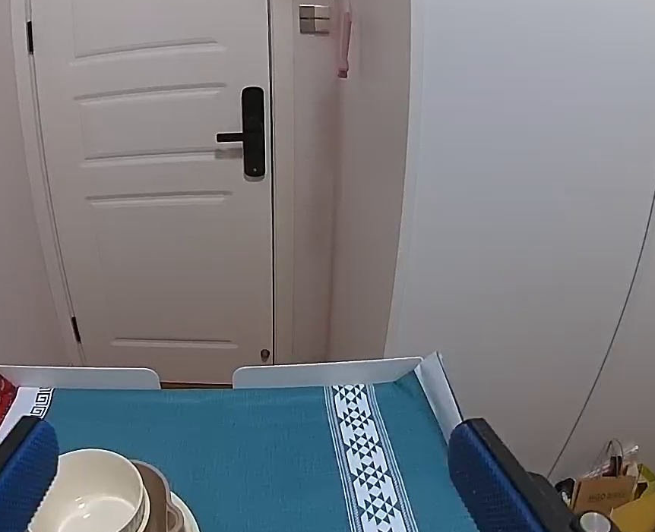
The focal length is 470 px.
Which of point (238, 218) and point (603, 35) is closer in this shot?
point (603, 35)

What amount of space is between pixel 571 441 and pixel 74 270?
1.675 meters

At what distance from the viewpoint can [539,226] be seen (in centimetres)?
73.6

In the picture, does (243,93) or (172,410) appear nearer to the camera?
(172,410)

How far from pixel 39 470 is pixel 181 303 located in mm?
1607

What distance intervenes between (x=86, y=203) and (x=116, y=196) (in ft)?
0.382

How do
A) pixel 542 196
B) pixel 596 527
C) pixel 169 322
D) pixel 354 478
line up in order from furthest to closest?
pixel 169 322
pixel 542 196
pixel 354 478
pixel 596 527

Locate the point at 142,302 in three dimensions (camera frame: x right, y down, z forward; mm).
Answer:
(-671, 131, 1607)

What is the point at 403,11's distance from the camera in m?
0.598

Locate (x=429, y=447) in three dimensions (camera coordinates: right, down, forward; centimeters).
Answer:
(13.8, 22.9, 56.1)

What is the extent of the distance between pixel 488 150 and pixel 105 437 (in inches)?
26.83

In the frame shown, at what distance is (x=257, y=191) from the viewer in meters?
1.465

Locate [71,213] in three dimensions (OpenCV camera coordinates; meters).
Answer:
(-0.870, -0.192, 1.425)

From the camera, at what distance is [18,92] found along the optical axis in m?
1.201

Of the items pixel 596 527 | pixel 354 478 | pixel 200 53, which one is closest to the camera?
pixel 596 527

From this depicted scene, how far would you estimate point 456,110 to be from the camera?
0.646 m

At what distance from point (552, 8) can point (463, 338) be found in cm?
58.5

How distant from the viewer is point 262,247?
5.096ft

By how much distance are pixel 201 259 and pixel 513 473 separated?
1541mm

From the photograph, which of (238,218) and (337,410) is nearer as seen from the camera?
(337,410)

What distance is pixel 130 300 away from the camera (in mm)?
1598

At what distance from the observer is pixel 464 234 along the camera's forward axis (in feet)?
2.417

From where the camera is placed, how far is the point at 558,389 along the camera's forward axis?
36.13 inches
